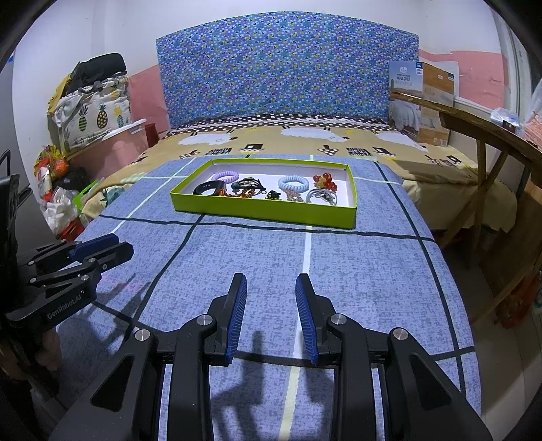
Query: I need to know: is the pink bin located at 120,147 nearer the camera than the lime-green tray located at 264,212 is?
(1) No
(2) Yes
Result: 1
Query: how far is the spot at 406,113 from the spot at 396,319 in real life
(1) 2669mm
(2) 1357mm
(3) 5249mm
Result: 2
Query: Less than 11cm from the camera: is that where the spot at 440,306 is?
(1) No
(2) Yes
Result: 1
